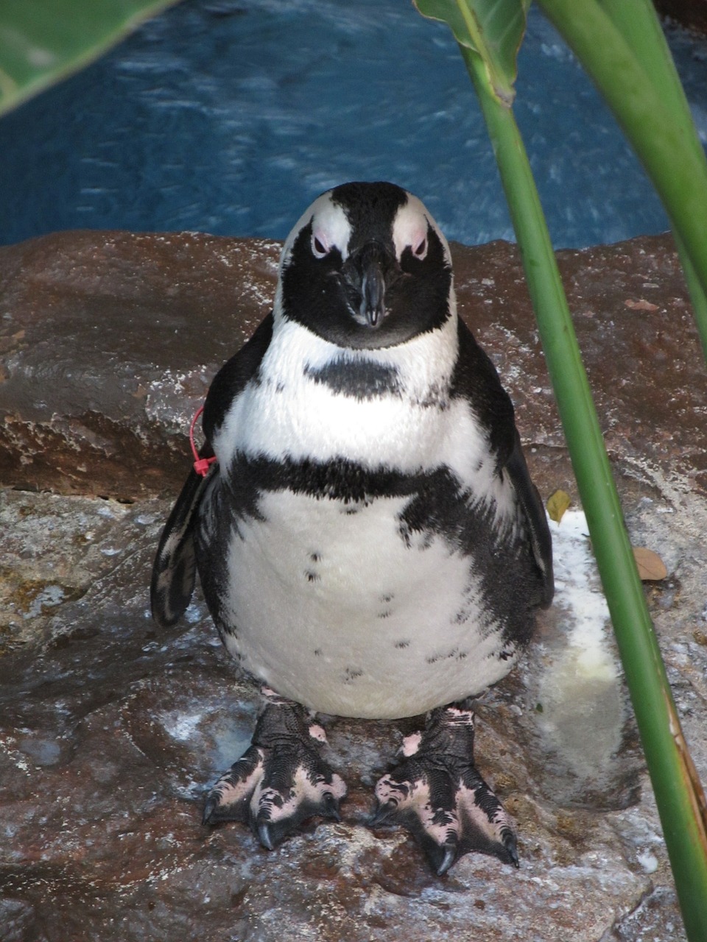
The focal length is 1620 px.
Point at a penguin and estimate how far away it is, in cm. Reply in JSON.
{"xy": [363, 530], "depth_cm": 109.8}
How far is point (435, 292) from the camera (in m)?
1.09
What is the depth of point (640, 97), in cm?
62.6
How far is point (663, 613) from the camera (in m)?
1.44
